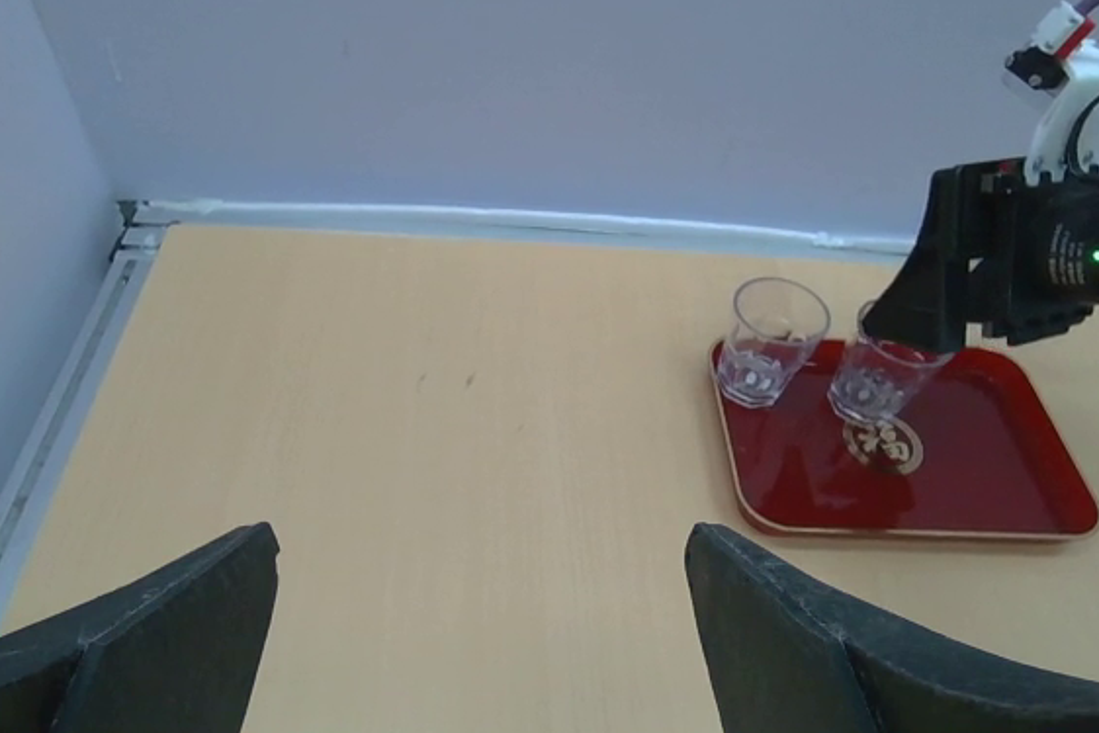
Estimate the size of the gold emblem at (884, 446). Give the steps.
Real span ~ 5.4 cm
Opposite edges: (847, 446), (922, 446)
Span in pixels = 922 - 847 = 75 px
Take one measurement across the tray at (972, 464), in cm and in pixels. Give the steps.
Real span ~ 23.1 cm
Opposite edges: (726, 434), (1065, 444)
Span in pixels = sqrt((1065 - 726)**2 + (444 - 434)**2) = 339 px
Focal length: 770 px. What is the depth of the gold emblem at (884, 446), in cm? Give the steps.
Depth = focal length * real span / span in pixels = 770 * 5.4 / 75 = 55.4 cm
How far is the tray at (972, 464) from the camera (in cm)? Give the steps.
Depth = focal length * real span / span in pixels = 770 * 23.1 / 339 = 52.5 cm
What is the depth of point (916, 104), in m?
0.58
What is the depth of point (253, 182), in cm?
64.1
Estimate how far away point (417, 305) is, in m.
0.58
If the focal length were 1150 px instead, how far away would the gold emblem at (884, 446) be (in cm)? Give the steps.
Depth = focal length * real span / span in pixels = 1150 * 5.4 / 75 = 82.8 cm
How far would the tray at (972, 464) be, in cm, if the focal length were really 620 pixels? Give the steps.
Depth = focal length * real span / span in pixels = 620 * 23.1 / 339 = 42.2 cm
